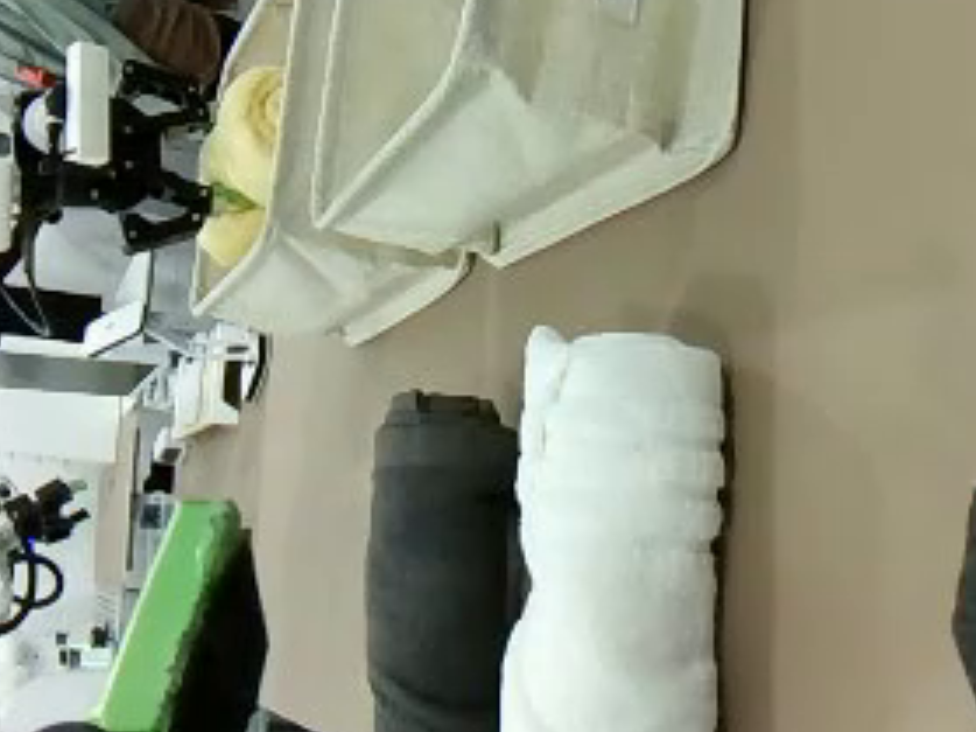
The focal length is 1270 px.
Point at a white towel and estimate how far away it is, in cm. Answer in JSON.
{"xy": [610, 660], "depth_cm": 45.2}
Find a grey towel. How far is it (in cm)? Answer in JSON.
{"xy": [446, 541], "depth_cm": 63.3}
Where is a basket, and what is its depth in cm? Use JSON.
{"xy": [533, 64], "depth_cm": 51.2}
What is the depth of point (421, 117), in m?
0.54
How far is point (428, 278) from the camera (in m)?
0.83
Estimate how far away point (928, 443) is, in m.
0.41
